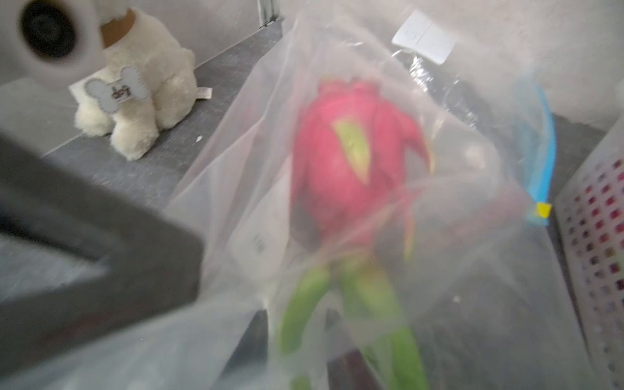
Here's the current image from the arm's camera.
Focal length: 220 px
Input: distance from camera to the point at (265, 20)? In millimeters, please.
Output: About 517 millimeters
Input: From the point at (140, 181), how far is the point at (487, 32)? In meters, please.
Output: About 0.495 meters
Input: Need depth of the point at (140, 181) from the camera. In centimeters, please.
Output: About 26.2 centimeters
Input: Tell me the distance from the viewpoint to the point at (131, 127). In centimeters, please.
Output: About 26.5 centimeters
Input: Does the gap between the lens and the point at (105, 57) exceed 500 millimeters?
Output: No
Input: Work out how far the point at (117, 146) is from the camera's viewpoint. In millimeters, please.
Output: About 267 millimeters
